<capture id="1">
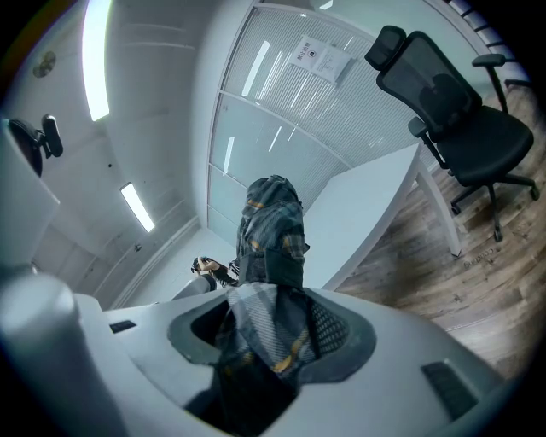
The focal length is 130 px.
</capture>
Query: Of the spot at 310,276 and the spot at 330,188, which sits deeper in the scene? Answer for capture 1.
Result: spot at 330,188
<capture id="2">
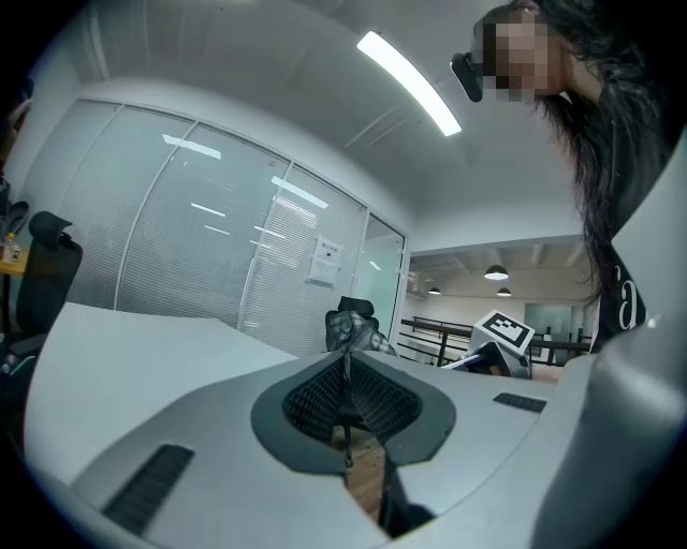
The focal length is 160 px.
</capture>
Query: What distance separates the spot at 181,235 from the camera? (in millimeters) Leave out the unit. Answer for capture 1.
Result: 2688
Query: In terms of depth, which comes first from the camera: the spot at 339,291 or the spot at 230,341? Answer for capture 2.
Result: spot at 230,341
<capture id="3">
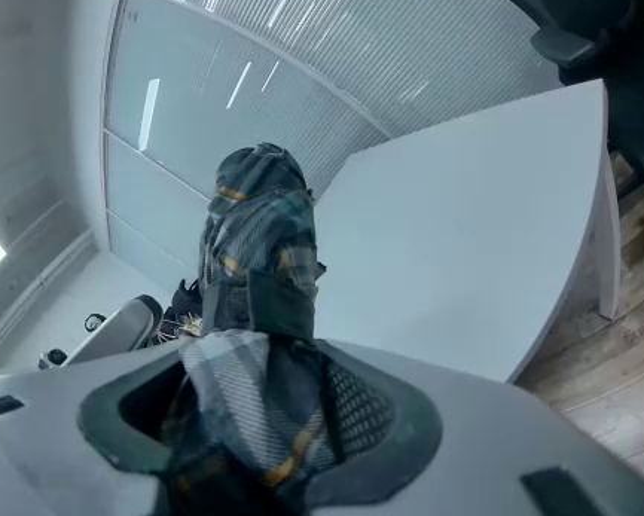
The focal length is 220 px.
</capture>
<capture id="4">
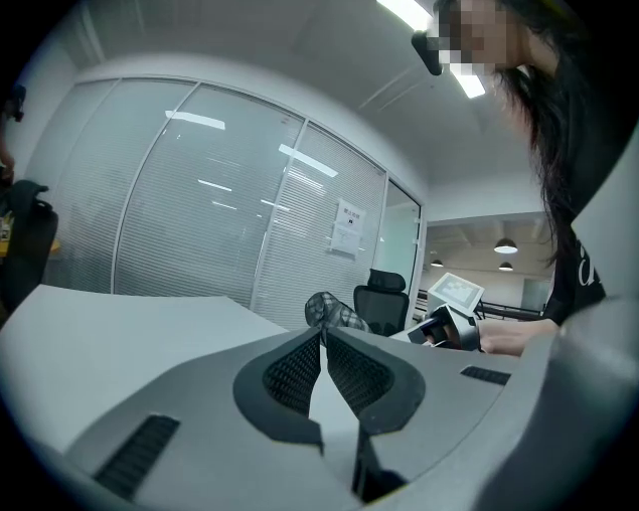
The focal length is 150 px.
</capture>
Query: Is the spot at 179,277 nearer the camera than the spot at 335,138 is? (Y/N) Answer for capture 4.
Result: Y
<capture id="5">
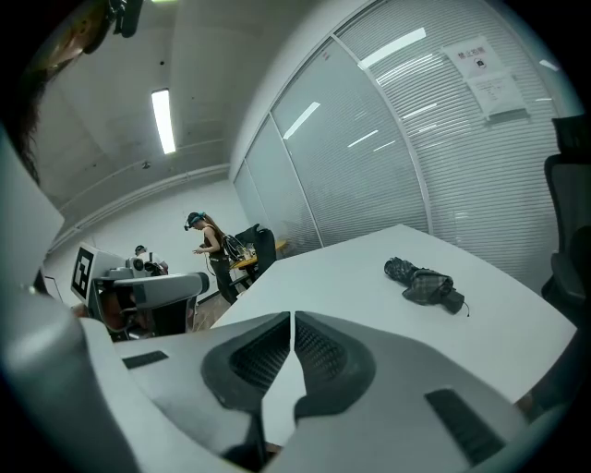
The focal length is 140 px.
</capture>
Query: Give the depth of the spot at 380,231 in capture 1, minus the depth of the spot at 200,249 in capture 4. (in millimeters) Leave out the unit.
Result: -486
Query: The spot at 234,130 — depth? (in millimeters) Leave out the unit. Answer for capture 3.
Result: 1005
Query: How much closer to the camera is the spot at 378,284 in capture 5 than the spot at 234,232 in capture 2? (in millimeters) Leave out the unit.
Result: 745
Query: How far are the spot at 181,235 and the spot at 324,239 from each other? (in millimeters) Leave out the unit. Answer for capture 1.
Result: 3252
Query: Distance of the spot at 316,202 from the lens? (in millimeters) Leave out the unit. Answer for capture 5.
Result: 1194
